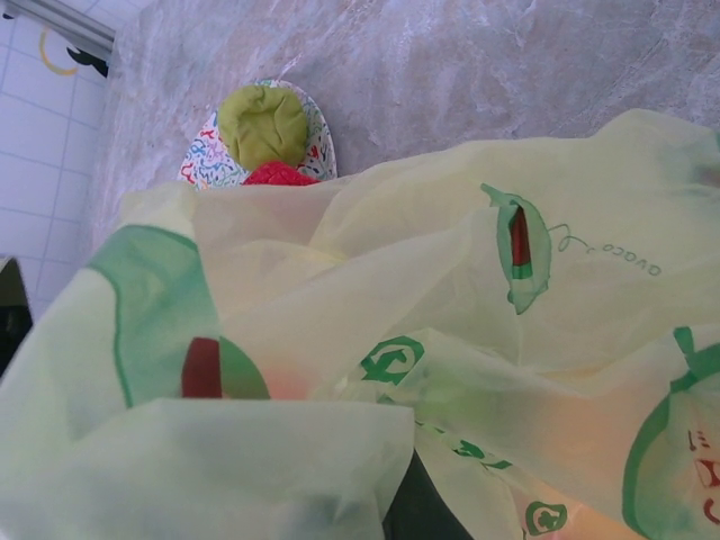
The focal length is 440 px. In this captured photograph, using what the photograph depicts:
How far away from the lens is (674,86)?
7.88 inches

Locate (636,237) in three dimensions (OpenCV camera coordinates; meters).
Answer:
(0.117, -0.014, 0.188)

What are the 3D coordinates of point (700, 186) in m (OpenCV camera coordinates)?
(0.142, -0.036, 0.184)

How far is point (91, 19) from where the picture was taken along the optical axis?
2.380ft

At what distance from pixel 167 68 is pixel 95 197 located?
0.239 metres

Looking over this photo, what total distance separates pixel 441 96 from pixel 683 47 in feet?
0.420

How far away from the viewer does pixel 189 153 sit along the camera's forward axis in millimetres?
466

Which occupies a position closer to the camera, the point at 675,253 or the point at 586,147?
the point at 675,253

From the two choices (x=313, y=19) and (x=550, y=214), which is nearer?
(x=550, y=214)

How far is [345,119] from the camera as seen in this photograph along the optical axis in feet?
1.104

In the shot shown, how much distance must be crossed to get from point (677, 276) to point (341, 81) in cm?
27.0

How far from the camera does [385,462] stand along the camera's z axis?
7.6cm

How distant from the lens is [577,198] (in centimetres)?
19.8

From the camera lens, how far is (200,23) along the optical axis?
525 mm

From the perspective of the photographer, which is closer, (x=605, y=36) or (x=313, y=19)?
(x=605, y=36)

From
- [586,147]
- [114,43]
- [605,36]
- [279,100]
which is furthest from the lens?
[114,43]

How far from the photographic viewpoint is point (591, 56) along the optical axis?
8.90 inches

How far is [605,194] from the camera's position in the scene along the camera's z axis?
196mm

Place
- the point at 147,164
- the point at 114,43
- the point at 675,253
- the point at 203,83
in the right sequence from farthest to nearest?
the point at 114,43, the point at 147,164, the point at 203,83, the point at 675,253

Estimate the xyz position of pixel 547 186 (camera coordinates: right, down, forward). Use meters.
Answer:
(0.084, -0.039, 0.201)

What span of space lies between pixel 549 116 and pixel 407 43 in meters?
0.127

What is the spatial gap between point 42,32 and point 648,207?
0.897 metres
